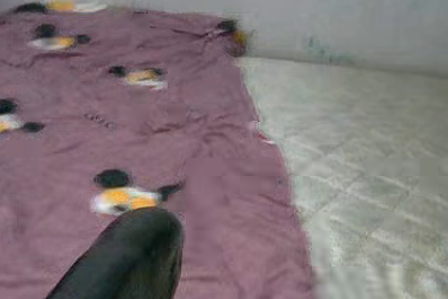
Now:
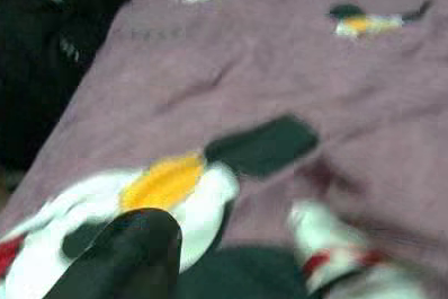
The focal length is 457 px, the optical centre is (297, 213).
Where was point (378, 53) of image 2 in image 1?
hidden
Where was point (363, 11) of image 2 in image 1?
[130, 177]
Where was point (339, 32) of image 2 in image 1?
[96, 203]
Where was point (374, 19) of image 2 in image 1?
[135, 189]
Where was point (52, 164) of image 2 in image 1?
out of view
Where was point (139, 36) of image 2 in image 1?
out of view
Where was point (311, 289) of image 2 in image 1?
out of view
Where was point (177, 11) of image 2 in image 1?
out of view
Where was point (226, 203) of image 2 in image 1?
out of view
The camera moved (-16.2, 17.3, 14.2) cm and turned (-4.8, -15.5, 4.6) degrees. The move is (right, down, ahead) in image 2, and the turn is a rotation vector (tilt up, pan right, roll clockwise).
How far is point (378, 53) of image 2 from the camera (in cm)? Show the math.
Same point in image 1: hidden, so can't triangulate
Estimated depth ~ 51.1 cm
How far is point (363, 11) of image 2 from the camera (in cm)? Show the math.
Same point in image 1: (130, 177)
Lens distortion: small
With the camera's turn undone = (130, 177) rotated by (4.8, 15.5, -4.6) degrees = (256, 149)
Parallax in y = 149 - 11 = 138 px
Pixels from centre = 149 - 213 = -64 px
Depth = (focal length * move down - pixels from centre * move ahead) / parallax = (457 * 17.3 - (-64) * 14.2) / 138 = (7906.1 - (-908.8)) / 138 = 8814.9 / 138 = 63.9 cm
